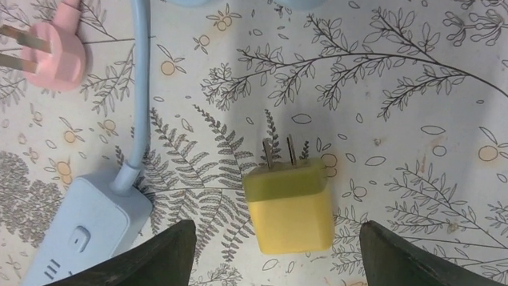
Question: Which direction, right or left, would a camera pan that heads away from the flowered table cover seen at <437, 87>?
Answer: left

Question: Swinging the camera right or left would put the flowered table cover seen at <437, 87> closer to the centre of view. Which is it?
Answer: right

